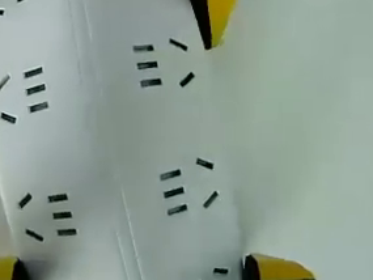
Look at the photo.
How far back from the lens is the strip seen at column 104, row 131?
(1) 8 cm
(2) 4 cm
Answer: (1)
how about the spot at pixel column 276, row 193, is it farther than 20 cm from the camera
(1) No
(2) Yes
Answer: (1)
Would the spot at pixel column 219, row 157 be more than 4 cm from the camera in this shot?
(1) No
(2) Yes
Answer: (2)
Find the distance between the spot at pixel column 57, row 200 and the camera.
(1) 8 cm
(2) 5 cm
Answer: (1)
Determine whether the spot at pixel column 8, row 1 is positioned at a distance of less than 20 cm from the camera.
(1) No
(2) Yes
Answer: (2)
Could you work out the distance between the strip seen at column 104, row 131 and the spot at pixel column 8, row 1?
(1) 7 cm
(2) 4 cm
Answer: (1)
So how far away from us is the spot at pixel column 209, row 235 in this picture?
(1) 5 cm
(2) 10 cm
Answer: (2)
Estimate how far the spot at pixel column 219, row 157 lies from the spot at pixel column 209, row 235 in the physical scene.
(1) 3 cm
(2) 6 cm
Answer: (1)
